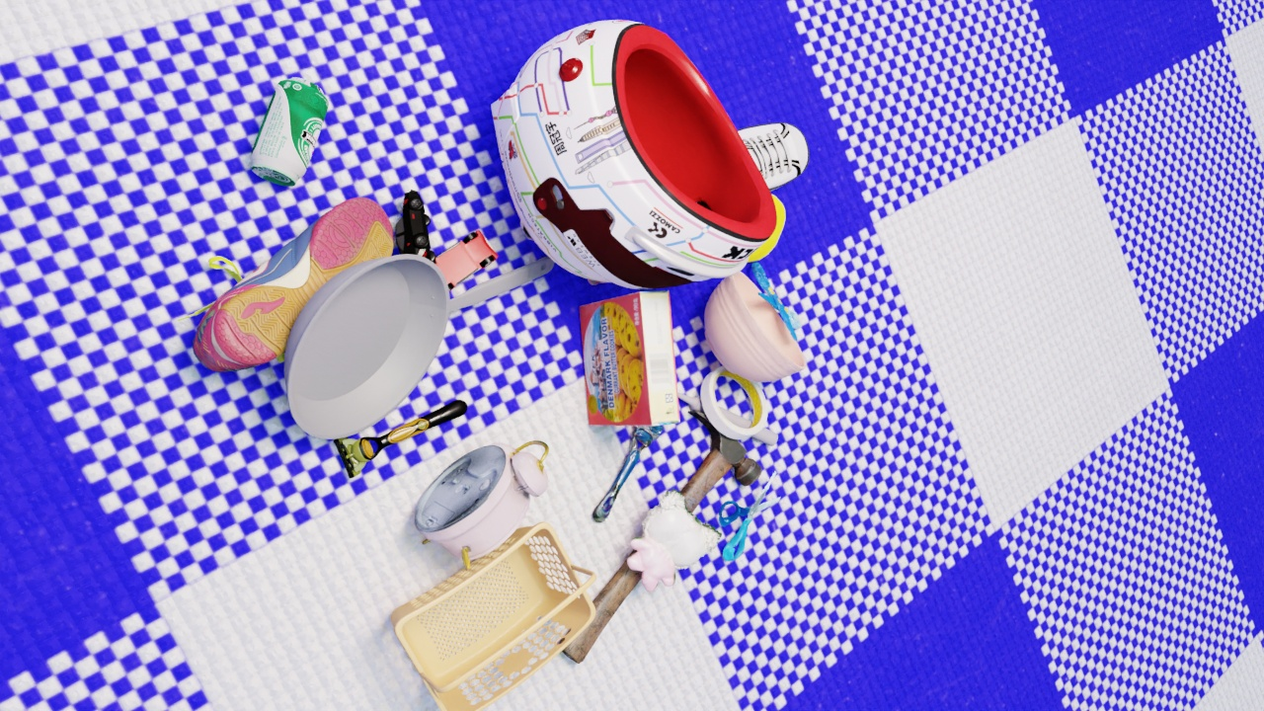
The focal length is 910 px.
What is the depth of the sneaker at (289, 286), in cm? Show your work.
Opposite edges: (202, 363), (387, 215)
Actual size parallel to the image plane ≈ 23.3 cm
Size in pixels = √((387 − 202)² + (363 − 215)²) = 237 px
Distance from the camera = focal length × actual size ÷ size in pixels = 910 × 23.3 ÷ 237 = 89.5 cm
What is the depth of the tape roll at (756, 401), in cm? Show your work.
Opposite edges: (733, 373), (733, 439)
Actual size parallel to the image plane ≈ 8.2 cm
Size in pixels = 439 − 373 = 66 px
Distance from the camera = focal length × actual size ÷ size in pixels = 910 × 8.2 ÷ 66 = 113.1 cm
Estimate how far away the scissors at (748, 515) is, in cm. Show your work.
Opposite edges: (774, 473), (721, 554)
Actual size parallel to the image plane ≈ 12.0 cm
Size in pixels = √((774 − 721)² + (554 − 473)²) = 97 px
Distance from the camera = focal length × actual size ÷ size in pixels = 910 × 12.0 ÷ 97 = 112.6 cm
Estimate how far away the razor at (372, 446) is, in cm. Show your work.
Opposite edges: (338, 453), (466, 410)
Actual size parallel to the image plane ≈ 14.3 cm
Size in pixels = √((466 − 338)² + (453 − 410)²) = 135 px
Distance from the camera = focal length × actual size ÷ size in pixels = 910 × 14.3 ÷ 135 = 96.4 cm
